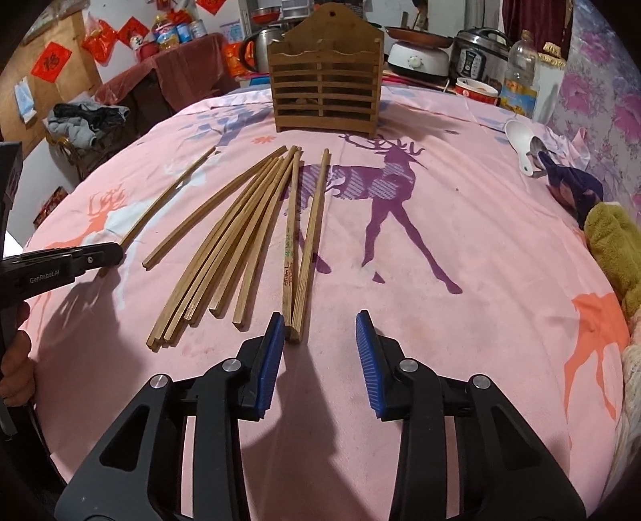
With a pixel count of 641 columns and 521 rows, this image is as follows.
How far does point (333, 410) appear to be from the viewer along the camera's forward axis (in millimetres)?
100

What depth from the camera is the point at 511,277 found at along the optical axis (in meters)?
0.137

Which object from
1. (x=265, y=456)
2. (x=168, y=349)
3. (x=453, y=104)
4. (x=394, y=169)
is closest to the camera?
(x=265, y=456)

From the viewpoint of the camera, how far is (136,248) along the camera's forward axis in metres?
0.177

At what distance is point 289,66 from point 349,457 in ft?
1.241

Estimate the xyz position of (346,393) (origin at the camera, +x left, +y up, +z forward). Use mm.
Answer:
(-12, -66, 105)

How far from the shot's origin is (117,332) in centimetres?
12.4

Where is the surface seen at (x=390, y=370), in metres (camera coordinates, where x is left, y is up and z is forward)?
(-0.023, -0.038, 0.074)

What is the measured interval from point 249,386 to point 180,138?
1.362ft

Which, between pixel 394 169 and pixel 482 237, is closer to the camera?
pixel 482 237

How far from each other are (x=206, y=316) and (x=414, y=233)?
153 millimetres

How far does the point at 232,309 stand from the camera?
13.9cm

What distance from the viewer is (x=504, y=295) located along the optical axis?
0.129m

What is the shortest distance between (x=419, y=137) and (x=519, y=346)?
0.272 m

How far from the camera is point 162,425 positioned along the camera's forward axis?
0.145 feet

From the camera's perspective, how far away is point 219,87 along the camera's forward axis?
1.627 metres

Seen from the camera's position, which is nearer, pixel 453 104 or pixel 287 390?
pixel 287 390
